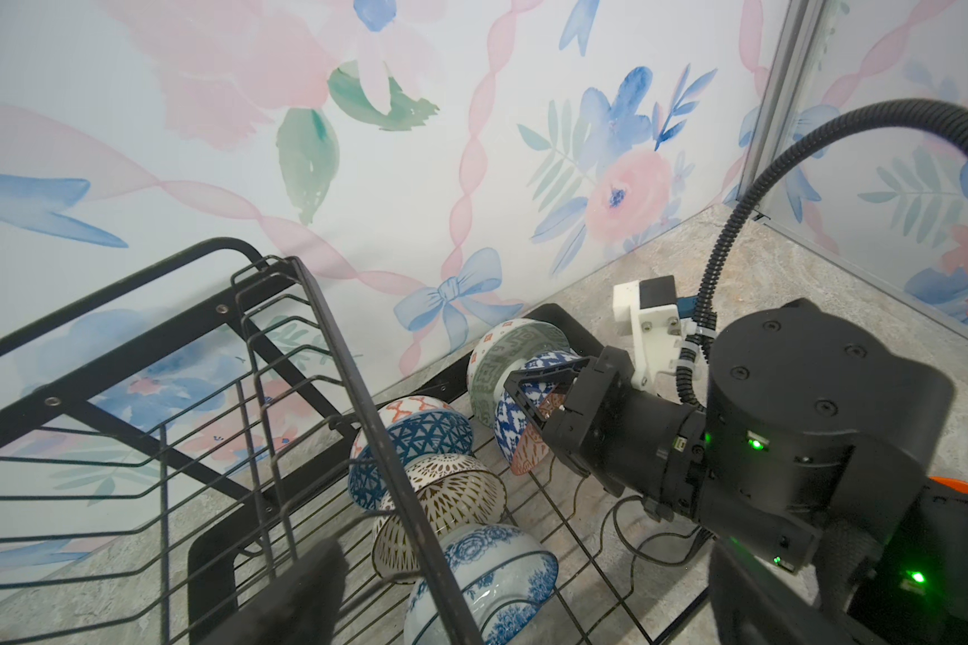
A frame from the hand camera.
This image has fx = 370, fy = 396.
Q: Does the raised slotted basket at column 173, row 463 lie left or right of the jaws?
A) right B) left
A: B
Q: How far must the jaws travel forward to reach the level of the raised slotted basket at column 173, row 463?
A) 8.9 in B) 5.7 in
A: B
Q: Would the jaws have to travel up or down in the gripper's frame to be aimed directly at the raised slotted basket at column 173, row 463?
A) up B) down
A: B
